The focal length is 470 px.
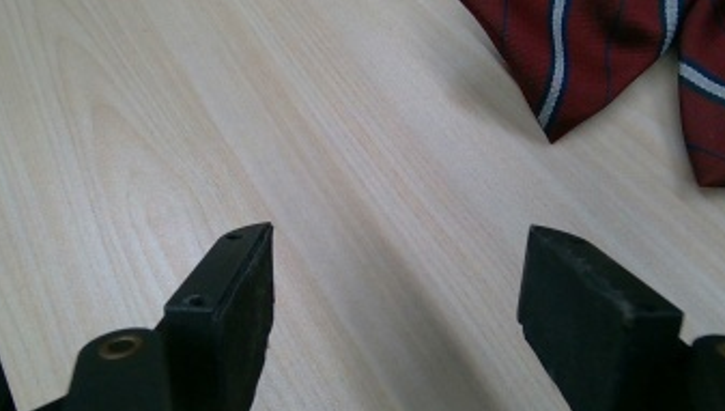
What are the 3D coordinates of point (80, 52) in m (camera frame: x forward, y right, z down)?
(0.198, -0.120, -0.065)

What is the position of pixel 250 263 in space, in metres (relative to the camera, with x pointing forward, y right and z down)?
(0.085, -0.020, 0.011)

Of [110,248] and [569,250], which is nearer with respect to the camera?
[569,250]

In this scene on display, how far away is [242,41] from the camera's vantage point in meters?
0.190

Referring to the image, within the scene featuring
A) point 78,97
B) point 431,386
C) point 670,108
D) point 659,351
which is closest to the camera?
point 659,351

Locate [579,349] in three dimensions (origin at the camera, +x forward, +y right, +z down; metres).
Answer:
(0.080, 0.037, 0.025)

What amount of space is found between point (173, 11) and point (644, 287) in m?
0.202

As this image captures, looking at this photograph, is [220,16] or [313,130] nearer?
[313,130]

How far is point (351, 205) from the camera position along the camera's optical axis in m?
0.162

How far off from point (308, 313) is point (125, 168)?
9.2 centimetres

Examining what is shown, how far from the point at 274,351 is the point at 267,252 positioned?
0.065 m

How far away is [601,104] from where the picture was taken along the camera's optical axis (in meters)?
0.157

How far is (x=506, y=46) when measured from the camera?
150mm

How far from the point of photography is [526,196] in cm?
15.6

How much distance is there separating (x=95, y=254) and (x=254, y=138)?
0.071 meters

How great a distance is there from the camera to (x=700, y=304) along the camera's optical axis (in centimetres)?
13.9

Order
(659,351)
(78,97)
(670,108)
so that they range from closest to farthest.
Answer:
(659,351)
(670,108)
(78,97)

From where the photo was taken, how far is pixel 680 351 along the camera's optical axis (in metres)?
0.068

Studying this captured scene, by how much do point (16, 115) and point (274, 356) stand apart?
0.494ft

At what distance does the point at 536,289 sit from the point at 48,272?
16.6 cm

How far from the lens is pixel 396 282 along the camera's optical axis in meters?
0.151

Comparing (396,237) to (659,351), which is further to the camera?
(396,237)

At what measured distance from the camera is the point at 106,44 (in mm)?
198
